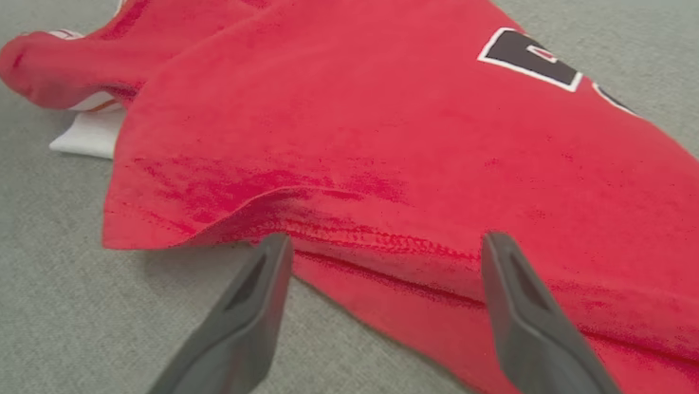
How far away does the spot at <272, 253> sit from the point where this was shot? 99 mm
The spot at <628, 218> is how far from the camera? 149 mm
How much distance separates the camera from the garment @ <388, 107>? 188 mm
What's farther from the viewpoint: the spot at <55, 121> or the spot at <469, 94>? The spot at <55, 121>
